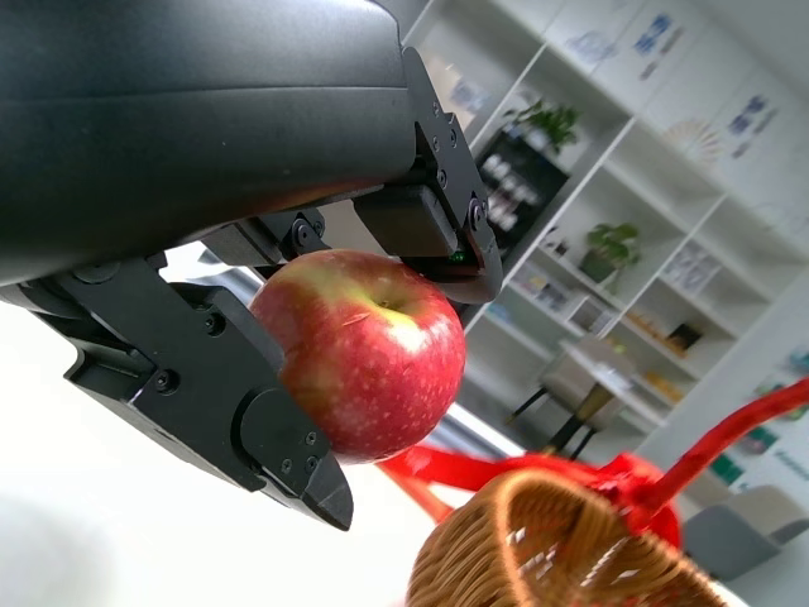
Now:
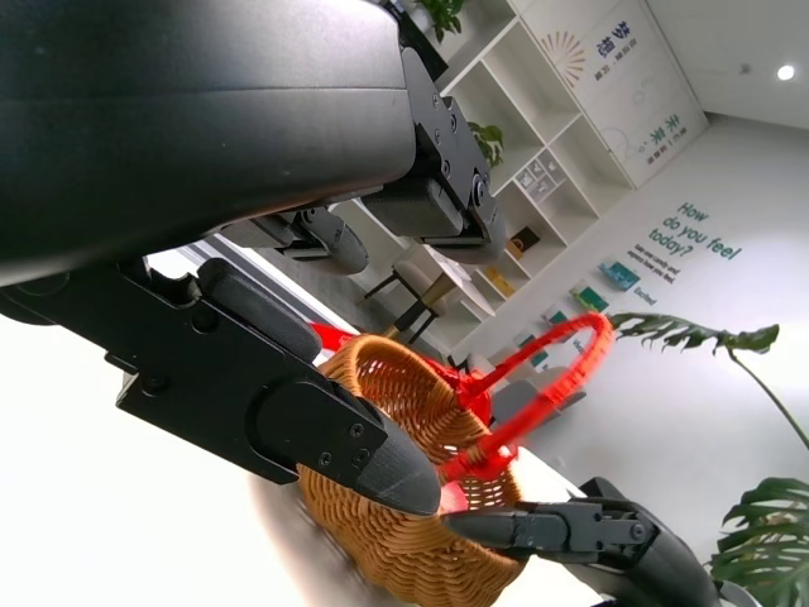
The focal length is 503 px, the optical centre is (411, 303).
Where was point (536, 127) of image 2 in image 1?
[674, 217]
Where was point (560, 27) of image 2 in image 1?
[683, 116]
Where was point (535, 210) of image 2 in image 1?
[690, 304]
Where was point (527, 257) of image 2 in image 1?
[692, 356]
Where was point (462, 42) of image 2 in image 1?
[580, 151]
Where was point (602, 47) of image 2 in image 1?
[734, 126]
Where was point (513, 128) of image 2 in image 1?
[649, 223]
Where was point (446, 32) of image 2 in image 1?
[563, 146]
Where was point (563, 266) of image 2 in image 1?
[739, 362]
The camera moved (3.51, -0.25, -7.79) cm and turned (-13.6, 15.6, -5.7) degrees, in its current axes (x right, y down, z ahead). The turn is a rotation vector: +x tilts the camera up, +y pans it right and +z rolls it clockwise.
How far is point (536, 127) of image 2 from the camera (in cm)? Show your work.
In image 1: (674, 217)
Lens distortion: small
Corrected for the turn = (674, 217) rotated by (13.6, -15.6, 5.7) degrees = (541, 121)
Parallax in y = 121 - 127 = -6 px, too small to triangulate
Depth ≈ 401.5 cm
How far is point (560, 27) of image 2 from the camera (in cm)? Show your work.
In image 1: (683, 116)
Lens distortion: small
Corrected for the turn = (683, 116) rotated by (13.6, -15.6, 5.7) degrees = (567, 18)
Parallax in y = 18 - 27 = -9 px, too small to triangulate
Depth ≈ 342.1 cm
